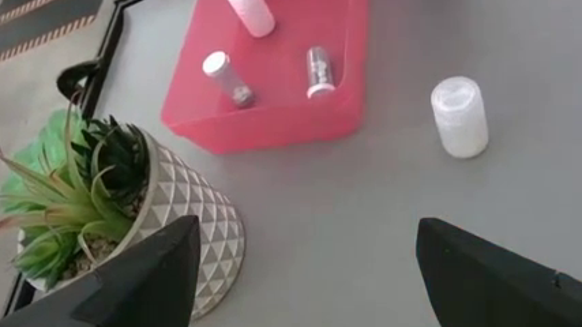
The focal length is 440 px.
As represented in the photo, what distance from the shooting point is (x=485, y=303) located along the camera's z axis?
8.0 cm

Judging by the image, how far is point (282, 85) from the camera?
45.2cm

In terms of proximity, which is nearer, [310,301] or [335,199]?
[310,301]

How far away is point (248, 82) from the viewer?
477 millimetres

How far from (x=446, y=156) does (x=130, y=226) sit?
0.769 ft

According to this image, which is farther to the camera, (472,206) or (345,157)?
(345,157)

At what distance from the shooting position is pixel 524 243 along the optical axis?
290 mm

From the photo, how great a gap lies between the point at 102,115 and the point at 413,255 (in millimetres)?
437

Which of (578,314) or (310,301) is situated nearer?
(578,314)

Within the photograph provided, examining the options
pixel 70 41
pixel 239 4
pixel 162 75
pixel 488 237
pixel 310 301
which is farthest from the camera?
pixel 70 41

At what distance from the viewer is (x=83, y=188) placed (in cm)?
25.9

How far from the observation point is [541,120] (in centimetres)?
32.3

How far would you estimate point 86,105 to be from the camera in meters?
0.578

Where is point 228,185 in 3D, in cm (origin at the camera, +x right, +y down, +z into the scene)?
(-6.0, 2.1, 41.8)

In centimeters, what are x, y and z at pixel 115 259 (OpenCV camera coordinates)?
(-3.2, 1.8, 7.9)

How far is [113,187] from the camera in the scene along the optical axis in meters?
0.278

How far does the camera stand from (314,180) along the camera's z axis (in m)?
0.380

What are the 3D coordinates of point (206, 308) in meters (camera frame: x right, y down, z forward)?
(-0.068, 0.117, 0.353)

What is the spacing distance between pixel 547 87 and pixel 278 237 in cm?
23.5

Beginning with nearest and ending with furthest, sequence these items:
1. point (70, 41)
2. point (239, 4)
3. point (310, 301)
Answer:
point (310, 301), point (239, 4), point (70, 41)

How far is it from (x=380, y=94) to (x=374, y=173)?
0.256 feet

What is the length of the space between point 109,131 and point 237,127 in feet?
0.426

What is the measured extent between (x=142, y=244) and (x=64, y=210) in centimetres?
19.1
